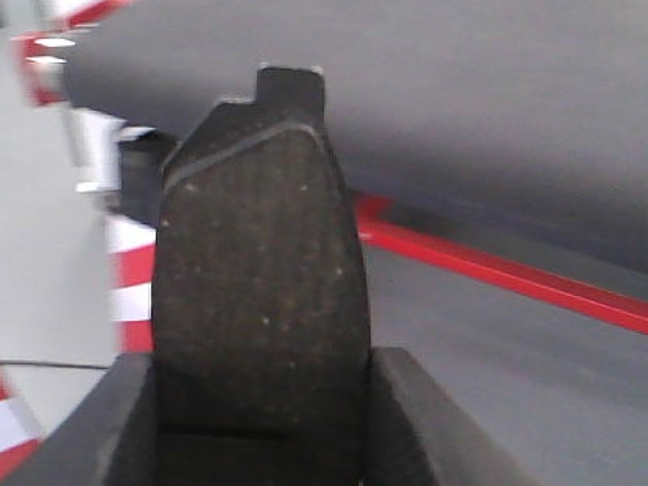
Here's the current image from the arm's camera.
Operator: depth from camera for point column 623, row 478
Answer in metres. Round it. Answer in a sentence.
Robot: I'd estimate 1.3 m.
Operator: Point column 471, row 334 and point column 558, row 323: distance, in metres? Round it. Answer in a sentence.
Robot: It comes to 0.2 m.
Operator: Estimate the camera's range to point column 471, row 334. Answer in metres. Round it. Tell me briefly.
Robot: About 1.6 m.
